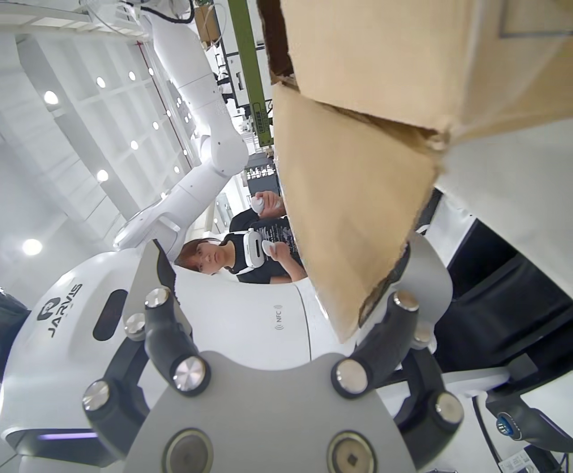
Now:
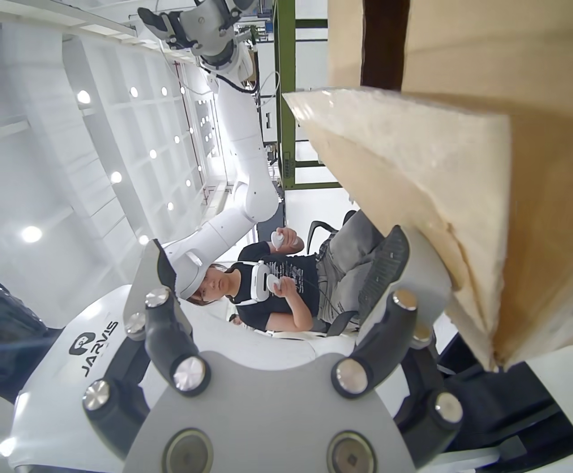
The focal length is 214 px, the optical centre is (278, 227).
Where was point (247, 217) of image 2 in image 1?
[217, 173]
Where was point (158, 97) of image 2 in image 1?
[127, 83]
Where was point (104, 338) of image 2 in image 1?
[69, 300]
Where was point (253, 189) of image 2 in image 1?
[216, 139]
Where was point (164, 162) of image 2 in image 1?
[148, 151]
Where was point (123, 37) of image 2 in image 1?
[77, 26]
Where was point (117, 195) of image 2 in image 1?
[107, 194]
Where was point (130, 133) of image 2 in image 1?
[105, 127]
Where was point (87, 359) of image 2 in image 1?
[53, 321]
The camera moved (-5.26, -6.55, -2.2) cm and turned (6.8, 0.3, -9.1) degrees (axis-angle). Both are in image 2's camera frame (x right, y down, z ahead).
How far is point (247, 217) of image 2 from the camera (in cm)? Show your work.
In image 1: (217, 173)
Lens distortion: small
With the camera's turn undone = (217, 173) rotated by (-6.8, -0.3, 9.1) degrees = (224, 190)
Disparity in y = 190 − 217 = -27 px
Pixels from centre = 190 − 227 = -37 px
Depth = (focal length × move down − pixels from centre × move ahead) ÷ disparity = (214 × (-6.55) − (-37) × (-2.2)) ÷ (-27) = (-1401.7 − 81.4) ÷ (-27) = -1483.1 ÷ (-27) = 54.9 cm
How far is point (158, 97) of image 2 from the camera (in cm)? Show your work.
In image 1: (127, 83)
Lens distortion: too large to triangulate
Depth by eye ≈ 572.3 cm
